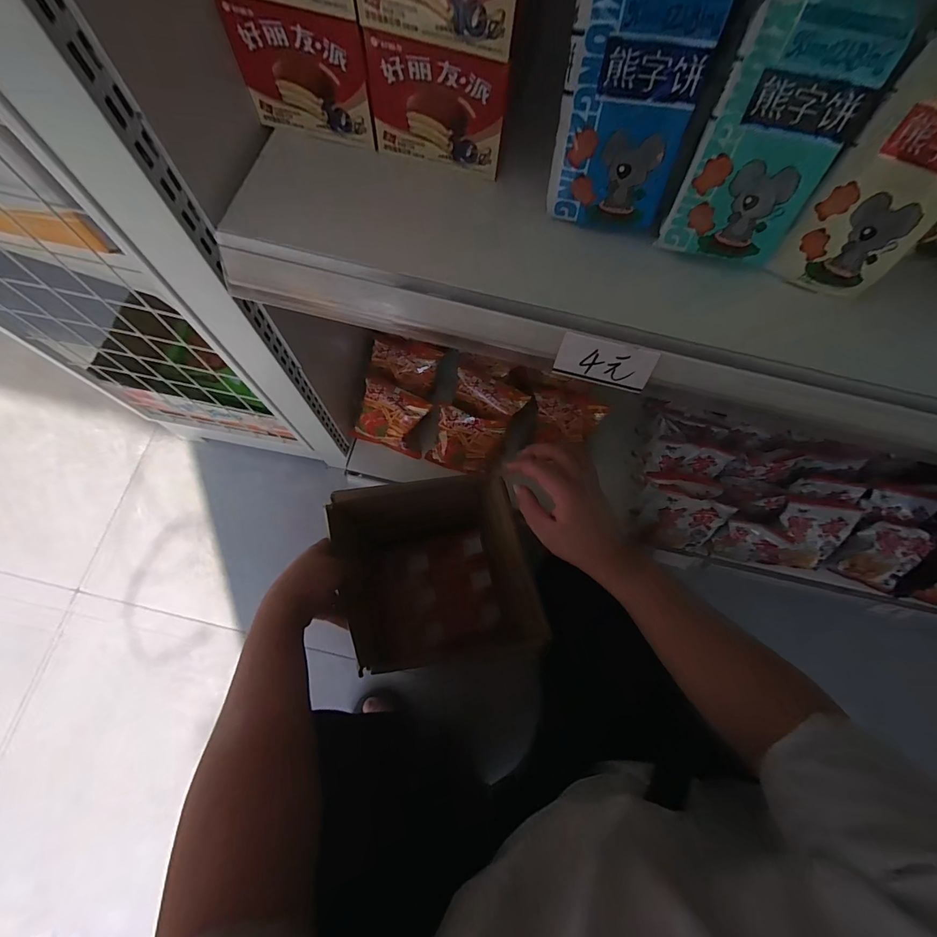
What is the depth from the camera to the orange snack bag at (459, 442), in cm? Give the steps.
Opposite edges: (438, 411), (504, 433)
Real size across the line of sight ≈ 12.8 cm
Size in the image = sqrt((504 - 438)^2 + (433 - 411)^2) = 70 px
Focal length ≈ 420 px
Depth = focal length * real size / size in the image = 420 * 12.8 / 70 = 76.8 cm
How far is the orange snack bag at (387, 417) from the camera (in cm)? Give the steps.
Opposite edges: (364, 387), (430, 410)
Real size across the line of sight ≈ 12.9 cm
Size in the image = sqrt((430 - 364)^2 + (410 - 387)^2) = 70 px
Depth = focal length * real size / size in the image = 420 * 12.9 / 70 = 77.4 cm
